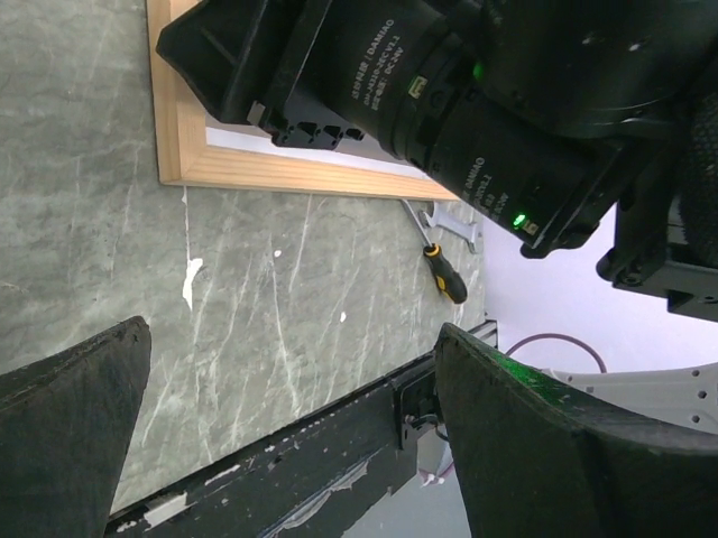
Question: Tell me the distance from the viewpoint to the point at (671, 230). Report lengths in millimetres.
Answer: The point at (671, 230) is at a depth of 145 millimetres.

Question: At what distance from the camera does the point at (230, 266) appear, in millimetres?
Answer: The z-distance from the camera to the point at (230, 266) is 317 millimetres.

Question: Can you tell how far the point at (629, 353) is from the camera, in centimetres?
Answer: The depth of the point at (629, 353) is 75.9 centimetres.

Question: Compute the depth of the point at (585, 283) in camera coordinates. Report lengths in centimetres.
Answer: The point at (585, 283) sits 78.2 centimetres from the camera.

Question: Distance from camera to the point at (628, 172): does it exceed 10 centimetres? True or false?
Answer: true

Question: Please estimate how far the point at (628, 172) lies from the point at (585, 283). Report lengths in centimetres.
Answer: In the real scene, the point at (628, 172) and the point at (585, 283) are separated by 68.9 centimetres, point to point.

